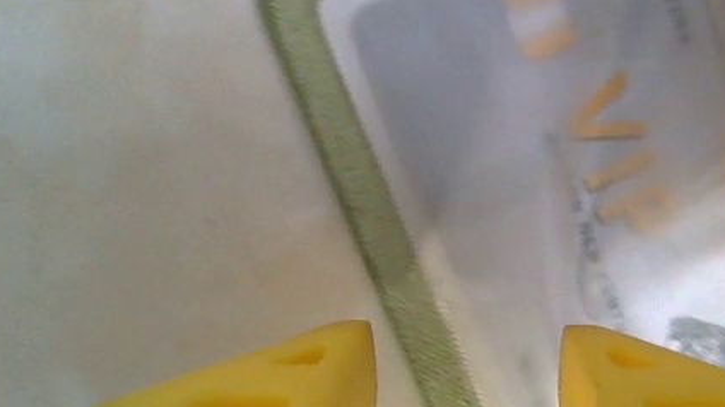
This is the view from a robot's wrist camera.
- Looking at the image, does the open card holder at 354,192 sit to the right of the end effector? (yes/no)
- No.
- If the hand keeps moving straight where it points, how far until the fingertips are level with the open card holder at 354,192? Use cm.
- About 1.8 cm.
